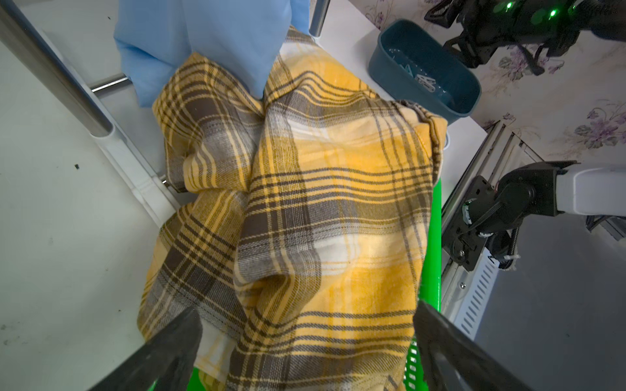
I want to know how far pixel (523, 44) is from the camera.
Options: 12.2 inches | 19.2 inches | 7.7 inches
12.2 inches
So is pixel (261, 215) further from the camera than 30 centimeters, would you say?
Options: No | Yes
No
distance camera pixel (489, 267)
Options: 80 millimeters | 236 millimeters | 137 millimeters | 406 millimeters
406 millimeters
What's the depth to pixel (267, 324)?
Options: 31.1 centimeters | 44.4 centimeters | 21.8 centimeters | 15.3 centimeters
15.3 centimeters
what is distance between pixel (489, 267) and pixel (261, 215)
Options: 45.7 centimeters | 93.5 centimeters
45.7 centimeters
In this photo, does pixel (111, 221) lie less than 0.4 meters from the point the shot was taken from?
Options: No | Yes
Yes
